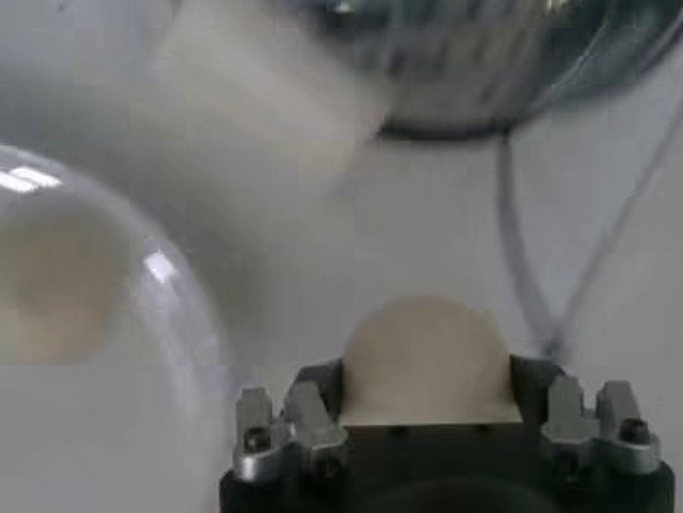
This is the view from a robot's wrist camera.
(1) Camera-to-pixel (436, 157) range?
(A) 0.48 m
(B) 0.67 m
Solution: A
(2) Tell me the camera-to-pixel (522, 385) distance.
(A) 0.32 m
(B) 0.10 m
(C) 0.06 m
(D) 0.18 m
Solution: D
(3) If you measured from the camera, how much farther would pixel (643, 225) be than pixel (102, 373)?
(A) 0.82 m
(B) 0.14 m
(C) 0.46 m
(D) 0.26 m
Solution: B
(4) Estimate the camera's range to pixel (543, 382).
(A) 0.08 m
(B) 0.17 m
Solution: B
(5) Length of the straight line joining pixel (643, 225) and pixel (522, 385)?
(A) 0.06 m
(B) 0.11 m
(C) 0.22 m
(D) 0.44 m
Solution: D
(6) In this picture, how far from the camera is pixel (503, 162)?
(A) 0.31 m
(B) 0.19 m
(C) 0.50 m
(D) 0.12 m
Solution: C
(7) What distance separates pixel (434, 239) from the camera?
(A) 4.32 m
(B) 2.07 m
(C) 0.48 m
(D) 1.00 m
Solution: C
